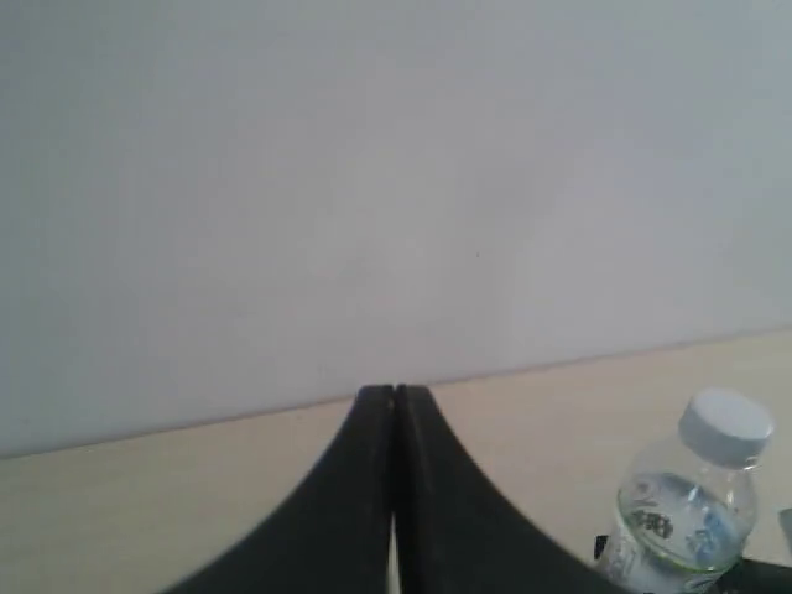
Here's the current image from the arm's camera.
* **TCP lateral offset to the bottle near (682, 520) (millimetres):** 155 right
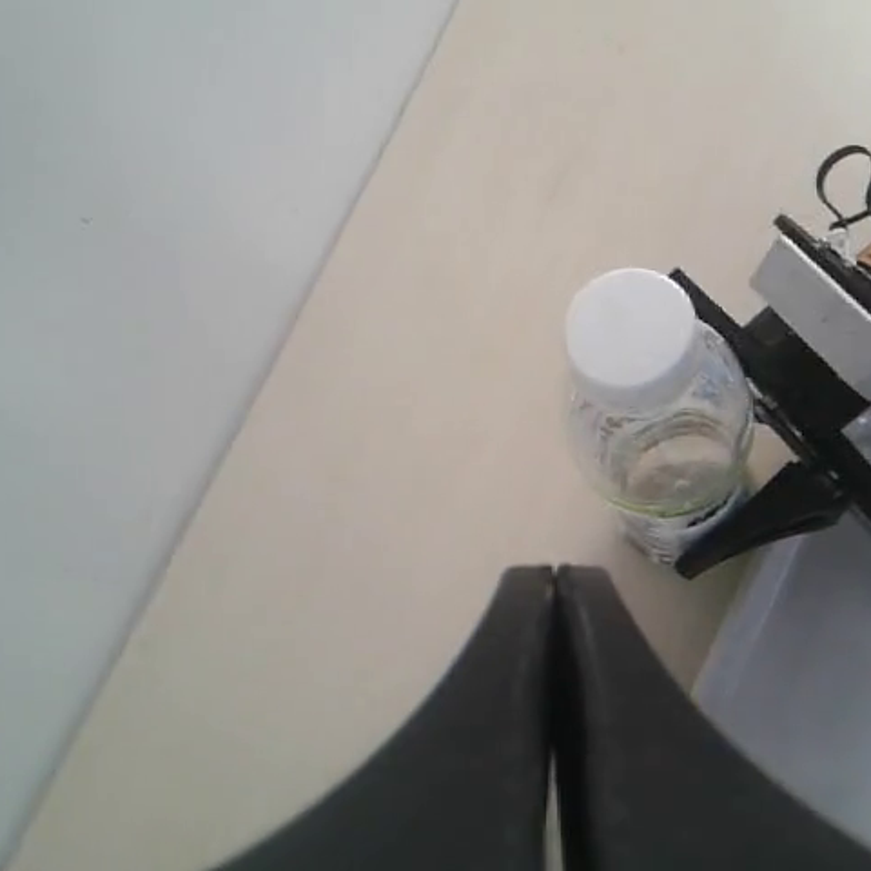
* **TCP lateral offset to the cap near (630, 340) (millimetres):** 20 right
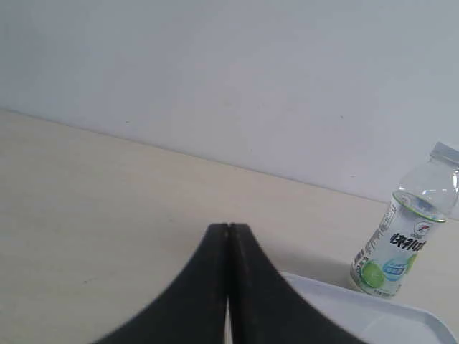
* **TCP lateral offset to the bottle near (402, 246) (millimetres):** 219 right
